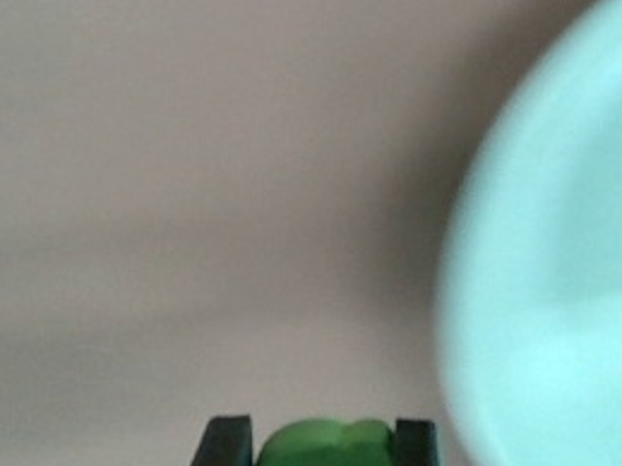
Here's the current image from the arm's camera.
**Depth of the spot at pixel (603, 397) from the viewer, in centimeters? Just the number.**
25.5

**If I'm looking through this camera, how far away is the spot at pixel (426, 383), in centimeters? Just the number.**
25.9

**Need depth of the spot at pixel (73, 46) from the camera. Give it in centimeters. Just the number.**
21.3

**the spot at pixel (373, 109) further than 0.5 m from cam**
no

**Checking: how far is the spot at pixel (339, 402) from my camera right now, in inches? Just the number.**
10.3

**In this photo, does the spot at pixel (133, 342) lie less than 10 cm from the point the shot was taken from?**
no

